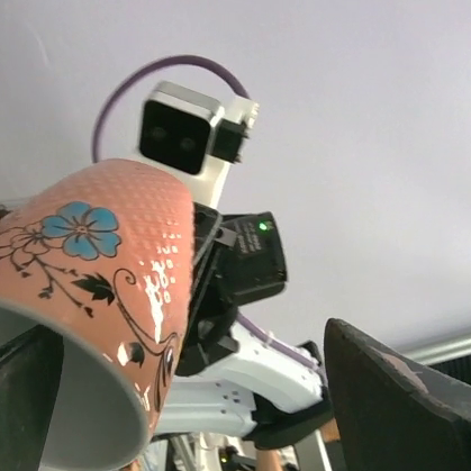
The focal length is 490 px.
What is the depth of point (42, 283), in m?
0.123
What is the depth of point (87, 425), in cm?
16.0
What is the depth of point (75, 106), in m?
0.723
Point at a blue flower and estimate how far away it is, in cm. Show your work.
Position in the image: (81, 223)
Endpoints: (42, 221), (120, 239)
Apparent size = √((120 - 42)² + (239 - 221)²) = 80 px
Real size ≈ 2.4 cm
Depth = focal length · real size / apparent size = 490 · 2.4 / 80 = 14.7 cm
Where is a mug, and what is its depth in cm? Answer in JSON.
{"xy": [78, 268], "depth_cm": 13.1}
